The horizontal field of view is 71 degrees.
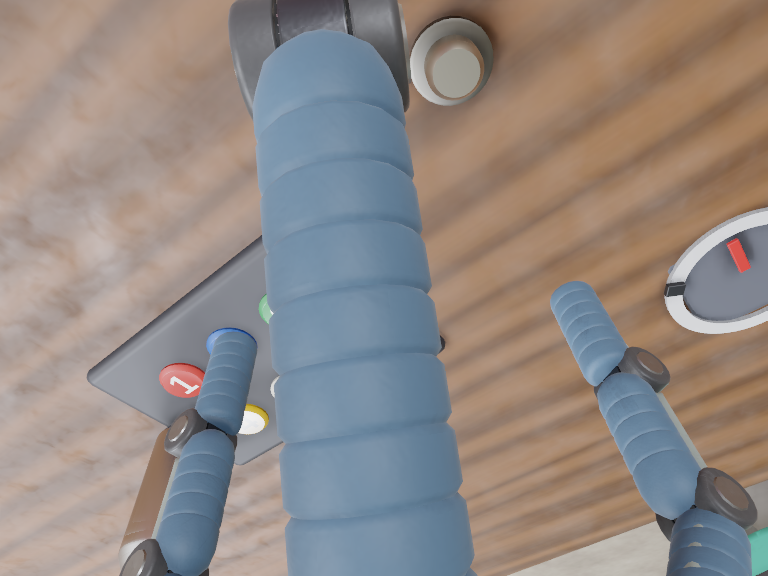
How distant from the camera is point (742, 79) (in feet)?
1.069

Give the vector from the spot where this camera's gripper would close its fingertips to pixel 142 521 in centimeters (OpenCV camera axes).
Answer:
(-18.3, 19.2, 23.0)

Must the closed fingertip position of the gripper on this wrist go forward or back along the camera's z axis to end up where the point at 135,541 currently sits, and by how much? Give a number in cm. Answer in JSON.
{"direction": "forward", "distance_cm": 21.9}

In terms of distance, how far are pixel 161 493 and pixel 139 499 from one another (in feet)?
0.071

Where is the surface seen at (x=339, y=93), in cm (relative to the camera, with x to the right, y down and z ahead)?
(-0.4, -1.8, 5.0)

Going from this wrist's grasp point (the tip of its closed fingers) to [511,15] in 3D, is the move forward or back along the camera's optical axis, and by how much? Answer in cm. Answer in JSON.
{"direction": "forward", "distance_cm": 12.2}

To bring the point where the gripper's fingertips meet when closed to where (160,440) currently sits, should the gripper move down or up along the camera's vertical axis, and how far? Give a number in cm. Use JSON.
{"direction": "down", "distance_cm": 14.9}

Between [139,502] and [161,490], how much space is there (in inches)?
0.78

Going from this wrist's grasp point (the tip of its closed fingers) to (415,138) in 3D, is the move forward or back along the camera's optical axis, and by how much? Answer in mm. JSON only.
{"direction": "forward", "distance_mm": 164}

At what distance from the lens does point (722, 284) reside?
1.402 feet

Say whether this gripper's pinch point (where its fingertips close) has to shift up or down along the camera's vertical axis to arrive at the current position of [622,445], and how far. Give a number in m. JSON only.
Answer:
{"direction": "down", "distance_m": 0.058}

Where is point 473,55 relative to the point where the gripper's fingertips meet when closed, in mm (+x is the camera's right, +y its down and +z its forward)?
(47, -109, 111)

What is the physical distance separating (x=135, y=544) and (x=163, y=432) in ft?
0.333

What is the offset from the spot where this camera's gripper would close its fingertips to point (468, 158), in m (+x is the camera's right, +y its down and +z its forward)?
(0.054, -0.069, 0.174)

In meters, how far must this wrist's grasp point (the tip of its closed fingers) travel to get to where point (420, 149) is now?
0.185

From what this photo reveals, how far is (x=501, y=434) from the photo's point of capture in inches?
21.25

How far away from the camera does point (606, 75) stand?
12.62 inches

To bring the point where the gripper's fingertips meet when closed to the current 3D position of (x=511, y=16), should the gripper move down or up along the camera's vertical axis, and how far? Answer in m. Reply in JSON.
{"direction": "up", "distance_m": 0.135}

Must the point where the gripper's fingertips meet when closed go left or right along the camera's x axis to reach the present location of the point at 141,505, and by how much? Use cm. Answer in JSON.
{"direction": "left", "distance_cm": 19.0}

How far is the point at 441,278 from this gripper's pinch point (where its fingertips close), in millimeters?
240
